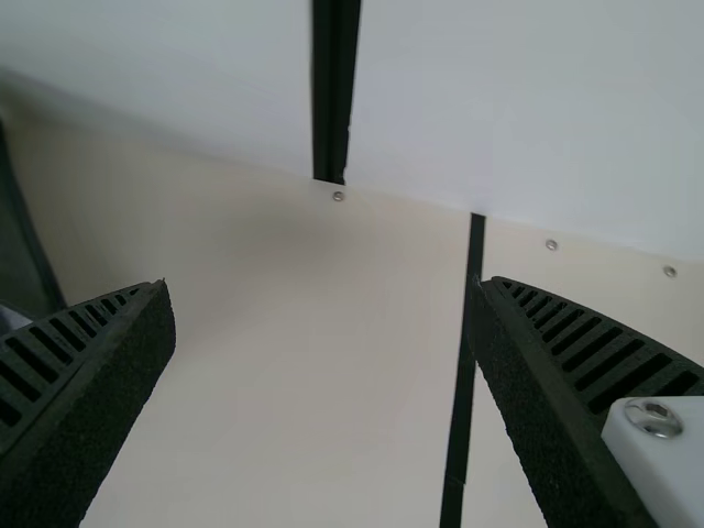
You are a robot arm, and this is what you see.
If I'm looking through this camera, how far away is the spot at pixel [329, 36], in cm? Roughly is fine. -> Looks like 36 cm.
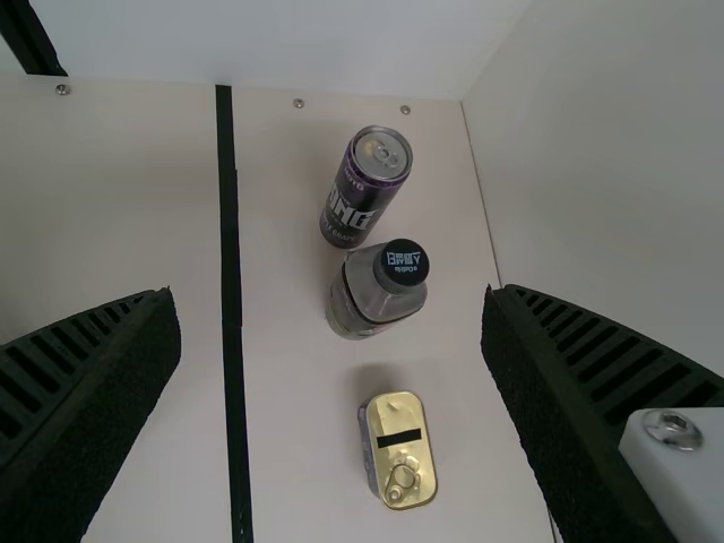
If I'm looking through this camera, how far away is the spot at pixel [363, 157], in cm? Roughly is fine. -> Looks like 37 cm.
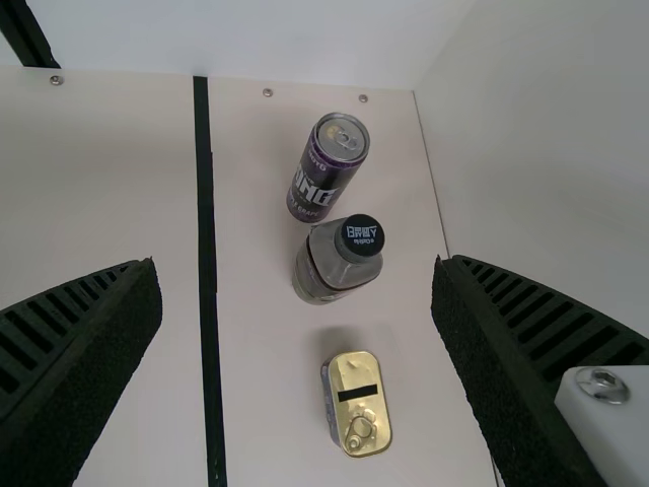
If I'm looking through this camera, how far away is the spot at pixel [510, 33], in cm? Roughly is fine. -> Looks like 42 cm.
